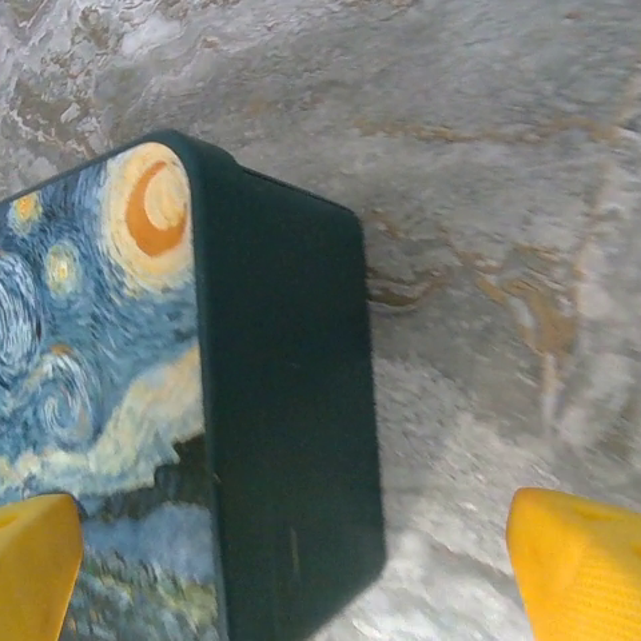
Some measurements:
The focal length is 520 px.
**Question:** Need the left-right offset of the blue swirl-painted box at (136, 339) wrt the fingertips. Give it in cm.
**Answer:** left 3.4 cm

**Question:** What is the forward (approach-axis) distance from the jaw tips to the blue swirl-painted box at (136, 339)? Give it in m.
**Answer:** 0.033 m

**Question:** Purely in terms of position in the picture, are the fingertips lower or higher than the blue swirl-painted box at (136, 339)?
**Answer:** lower

